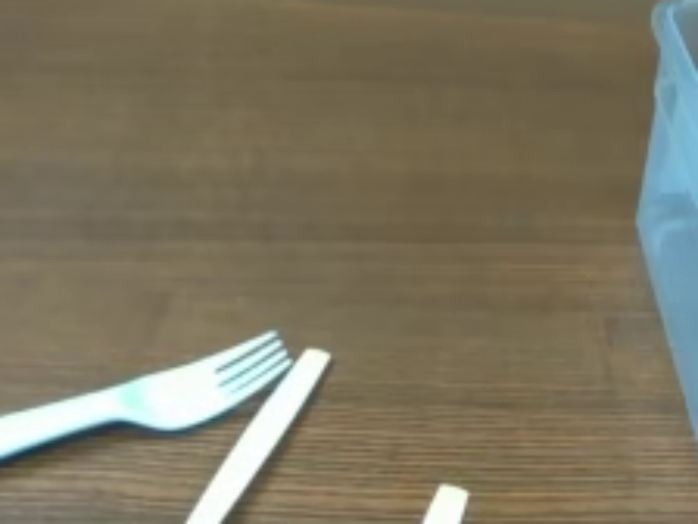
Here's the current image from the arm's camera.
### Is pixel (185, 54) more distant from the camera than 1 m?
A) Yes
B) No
B

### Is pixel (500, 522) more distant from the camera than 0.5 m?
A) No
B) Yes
A

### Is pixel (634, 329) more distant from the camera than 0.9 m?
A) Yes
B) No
B

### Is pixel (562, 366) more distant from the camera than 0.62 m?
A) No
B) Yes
A

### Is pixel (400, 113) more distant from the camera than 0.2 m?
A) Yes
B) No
A

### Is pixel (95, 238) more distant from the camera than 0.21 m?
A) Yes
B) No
A

